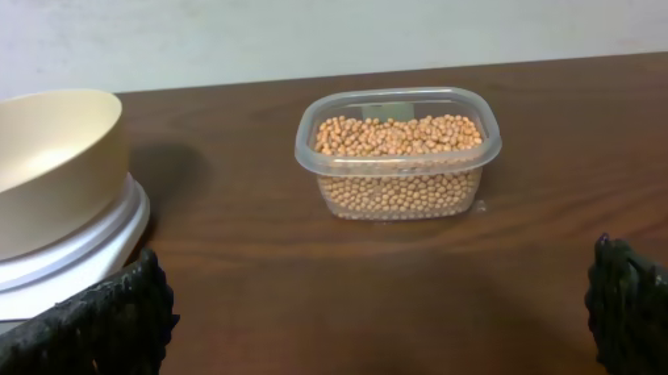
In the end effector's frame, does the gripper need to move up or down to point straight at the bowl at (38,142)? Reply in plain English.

It's down.

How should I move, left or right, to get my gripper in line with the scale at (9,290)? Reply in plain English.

Left, no doubt.

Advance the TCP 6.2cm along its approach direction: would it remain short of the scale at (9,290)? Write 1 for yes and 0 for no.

1

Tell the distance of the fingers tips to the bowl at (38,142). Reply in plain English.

My estimate: 40.7cm.

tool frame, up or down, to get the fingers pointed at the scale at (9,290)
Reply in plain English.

It's down in the gripper's frame.

